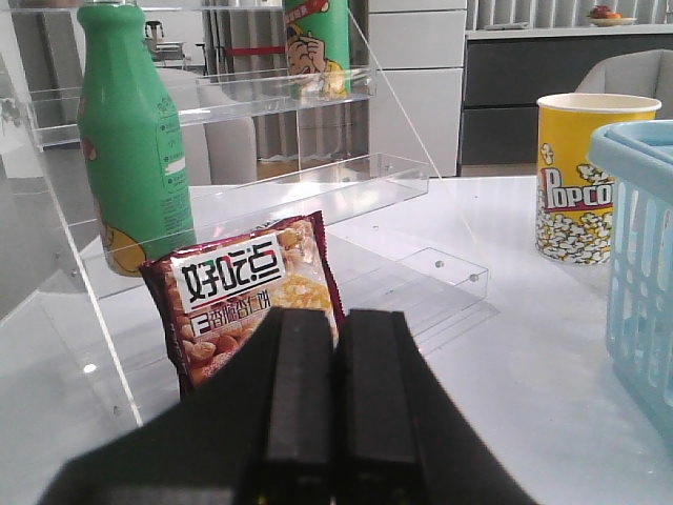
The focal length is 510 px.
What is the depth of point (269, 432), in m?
0.075
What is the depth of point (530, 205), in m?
0.775
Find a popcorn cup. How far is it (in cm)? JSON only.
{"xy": [573, 221], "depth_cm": 56.8}
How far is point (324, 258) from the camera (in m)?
0.409
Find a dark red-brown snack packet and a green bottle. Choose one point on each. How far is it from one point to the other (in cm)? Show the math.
Dark red-brown snack packet: pixel (213, 289), depth: about 34.9 cm
Green bottle: pixel (127, 118), depth: about 33.3 cm
Offset in the image plane: about 12.3 cm
Depth offset = 34.9 - 33.3 = 1.6 cm
Distance = sqrt(offset in the image plane^2 + depth offset^2) = sqrt(12.3^2 + 1.6^2) = 12.4 cm
